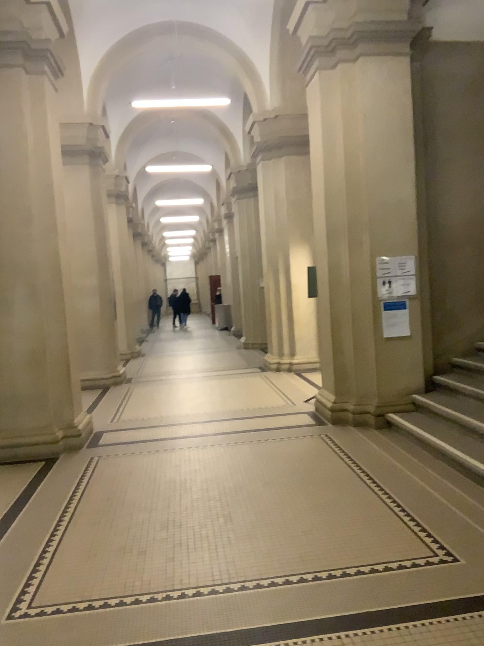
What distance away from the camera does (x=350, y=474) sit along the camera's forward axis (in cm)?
440

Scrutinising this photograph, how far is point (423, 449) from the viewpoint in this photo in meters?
4.80

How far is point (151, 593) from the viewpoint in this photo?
9.30ft

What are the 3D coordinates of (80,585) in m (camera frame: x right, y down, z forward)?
(-0.88, 1.48, 2.95)

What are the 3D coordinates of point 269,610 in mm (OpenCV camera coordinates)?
(141, 1437, 2629)

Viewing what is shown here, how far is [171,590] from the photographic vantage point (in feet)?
9.34

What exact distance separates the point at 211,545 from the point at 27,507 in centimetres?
162

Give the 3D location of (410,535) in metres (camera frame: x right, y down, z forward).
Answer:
(1.04, 1.34, 3.30)

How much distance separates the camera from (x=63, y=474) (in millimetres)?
4785

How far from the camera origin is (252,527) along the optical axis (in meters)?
3.54

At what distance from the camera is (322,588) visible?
2781mm

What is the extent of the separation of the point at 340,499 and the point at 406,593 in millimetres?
1205

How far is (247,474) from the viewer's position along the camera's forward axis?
4.55 metres

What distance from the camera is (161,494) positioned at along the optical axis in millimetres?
4207
